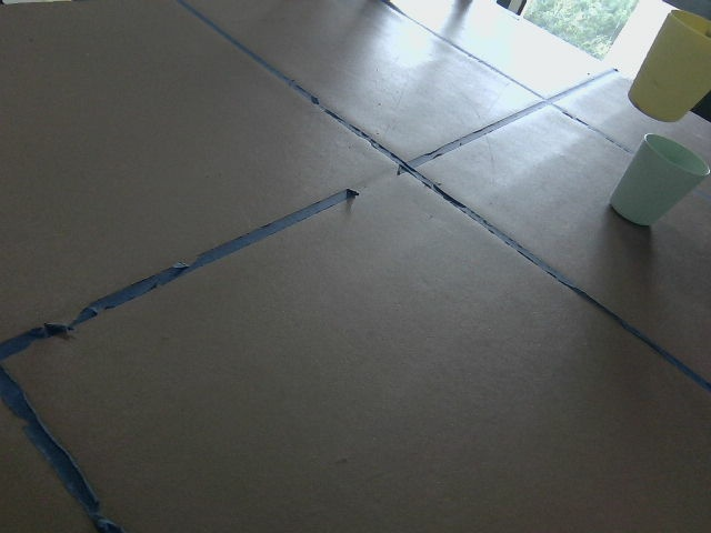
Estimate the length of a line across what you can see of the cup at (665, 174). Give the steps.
Actual size: about 10.2 cm
Edges: (638, 224), (682, 145)
Size in the image = sqrt((682 - 638)^2 + (224 - 145)^2) = 90 px
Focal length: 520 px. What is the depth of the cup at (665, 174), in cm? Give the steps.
Distance from the camera = focal length * actual size / size in the image = 520 * 10.2 / 90 = 58.9 cm
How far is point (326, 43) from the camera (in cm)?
70.8
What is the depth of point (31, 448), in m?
0.245
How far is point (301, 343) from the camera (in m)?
0.335
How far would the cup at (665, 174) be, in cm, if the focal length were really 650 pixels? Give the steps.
Distance from the camera = focal length * actual size / size in the image = 650 * 10.2 / 90 = 73.7 cm
